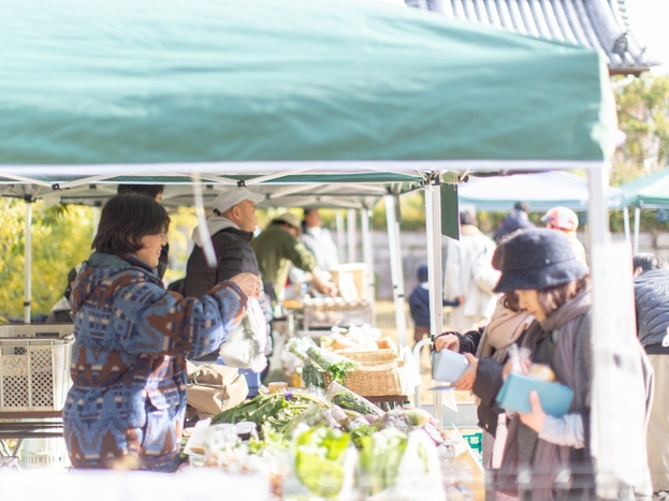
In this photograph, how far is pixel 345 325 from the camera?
582 centimetres

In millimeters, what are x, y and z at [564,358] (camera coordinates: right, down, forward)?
(655, 310, 2037)

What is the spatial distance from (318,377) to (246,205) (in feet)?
3.52

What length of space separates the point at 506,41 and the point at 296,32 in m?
0.65

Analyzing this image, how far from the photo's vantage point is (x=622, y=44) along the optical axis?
11984 millimetres

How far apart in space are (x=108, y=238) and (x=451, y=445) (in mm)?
1457

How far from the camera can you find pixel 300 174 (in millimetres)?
4071

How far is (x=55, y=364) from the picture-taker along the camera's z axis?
323 centimetres

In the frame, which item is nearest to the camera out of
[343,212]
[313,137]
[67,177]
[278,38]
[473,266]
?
[313,137]

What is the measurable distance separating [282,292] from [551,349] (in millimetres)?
5692

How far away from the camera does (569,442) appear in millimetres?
2008

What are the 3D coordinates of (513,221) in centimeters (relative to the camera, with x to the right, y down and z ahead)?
(156, -25, 619)

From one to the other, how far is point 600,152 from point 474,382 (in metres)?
0.79

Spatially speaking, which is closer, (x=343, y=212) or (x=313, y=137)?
(x=313, y=137)

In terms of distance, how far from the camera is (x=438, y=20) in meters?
2.34

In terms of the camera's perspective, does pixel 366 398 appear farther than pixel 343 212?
No

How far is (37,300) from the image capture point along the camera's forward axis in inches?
256

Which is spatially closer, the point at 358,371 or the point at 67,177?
the point at 358,371

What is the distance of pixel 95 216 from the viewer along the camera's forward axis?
695cm

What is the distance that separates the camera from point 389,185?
5.68 metres

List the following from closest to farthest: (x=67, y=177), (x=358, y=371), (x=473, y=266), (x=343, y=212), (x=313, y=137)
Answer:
(x=313, y=137)
(x=358, y=371)
(x=67, y=177)
(x=473, y=266)
(x=343, y=212)

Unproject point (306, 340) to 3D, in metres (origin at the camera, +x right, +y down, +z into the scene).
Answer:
(-0.16, 0.52, 4.09)

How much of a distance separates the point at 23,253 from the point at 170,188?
4.44 ft
